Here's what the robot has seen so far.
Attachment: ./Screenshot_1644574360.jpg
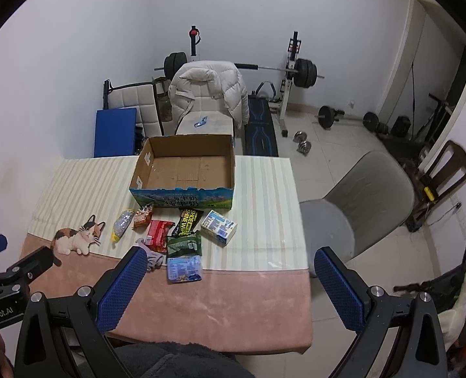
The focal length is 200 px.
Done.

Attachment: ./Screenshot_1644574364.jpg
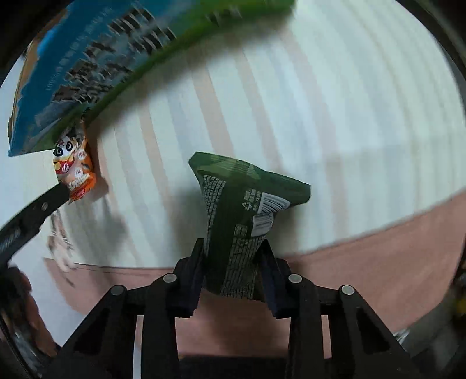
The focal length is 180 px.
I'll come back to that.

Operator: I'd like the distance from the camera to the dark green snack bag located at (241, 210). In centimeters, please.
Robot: 9 cm
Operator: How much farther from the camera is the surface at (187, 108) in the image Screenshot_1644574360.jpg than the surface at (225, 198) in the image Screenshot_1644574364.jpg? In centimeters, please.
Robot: 135 cm
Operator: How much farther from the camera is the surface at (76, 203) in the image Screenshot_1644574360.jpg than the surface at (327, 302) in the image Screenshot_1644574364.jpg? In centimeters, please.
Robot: 67 cm
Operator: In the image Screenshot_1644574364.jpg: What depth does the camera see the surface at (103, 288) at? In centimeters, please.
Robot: 23 cm
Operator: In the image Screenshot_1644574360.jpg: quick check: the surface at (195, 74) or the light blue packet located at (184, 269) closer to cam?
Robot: The light blue packet located at (184, 269)
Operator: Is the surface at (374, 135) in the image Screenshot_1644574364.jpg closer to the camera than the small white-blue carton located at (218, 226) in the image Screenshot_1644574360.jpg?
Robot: Yes
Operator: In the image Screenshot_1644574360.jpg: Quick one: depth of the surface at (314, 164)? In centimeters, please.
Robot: 181 cm
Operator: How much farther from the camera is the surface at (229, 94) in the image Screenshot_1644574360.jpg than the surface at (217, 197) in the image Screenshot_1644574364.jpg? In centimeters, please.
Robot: 125 cm
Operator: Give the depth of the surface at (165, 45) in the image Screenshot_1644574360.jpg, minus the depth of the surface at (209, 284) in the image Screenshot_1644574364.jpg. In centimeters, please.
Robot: 151 cm
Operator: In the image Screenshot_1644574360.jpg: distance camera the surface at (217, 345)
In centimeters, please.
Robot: 46 cm
